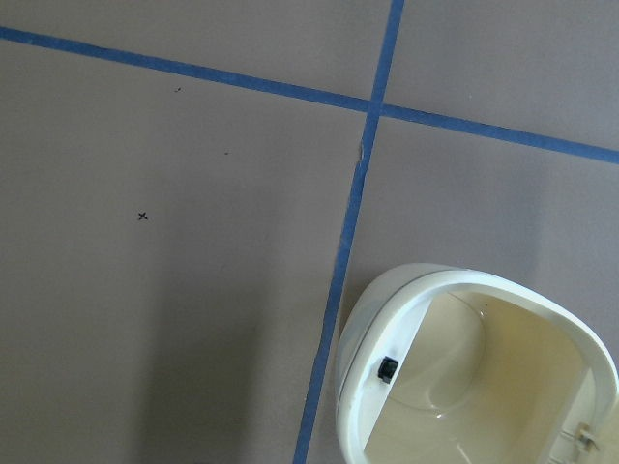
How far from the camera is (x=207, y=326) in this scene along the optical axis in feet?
1.196

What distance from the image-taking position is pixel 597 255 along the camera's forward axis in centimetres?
35.9

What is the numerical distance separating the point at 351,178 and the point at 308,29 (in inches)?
4.96

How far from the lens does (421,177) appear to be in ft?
1.185

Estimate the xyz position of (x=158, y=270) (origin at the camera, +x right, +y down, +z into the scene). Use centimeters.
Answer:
(-12.5, 3.2, 36.5)

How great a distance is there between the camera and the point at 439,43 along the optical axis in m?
0.361

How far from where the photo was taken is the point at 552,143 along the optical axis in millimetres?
359

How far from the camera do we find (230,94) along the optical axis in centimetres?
36.4

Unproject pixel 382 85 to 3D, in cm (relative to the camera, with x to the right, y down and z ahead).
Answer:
(5.8, -11.7, 36.1)

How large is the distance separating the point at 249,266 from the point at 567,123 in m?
0.281

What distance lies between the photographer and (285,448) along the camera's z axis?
1.192 ft

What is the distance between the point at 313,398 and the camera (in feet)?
1.194

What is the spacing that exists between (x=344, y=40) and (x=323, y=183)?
11.7cm

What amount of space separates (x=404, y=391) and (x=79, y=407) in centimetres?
26.5

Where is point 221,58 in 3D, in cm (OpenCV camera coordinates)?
(-7.3, -14.0, 36.4)

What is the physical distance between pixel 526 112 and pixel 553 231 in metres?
0.098

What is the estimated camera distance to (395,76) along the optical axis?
1.185ft

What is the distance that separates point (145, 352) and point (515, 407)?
0.292 meters
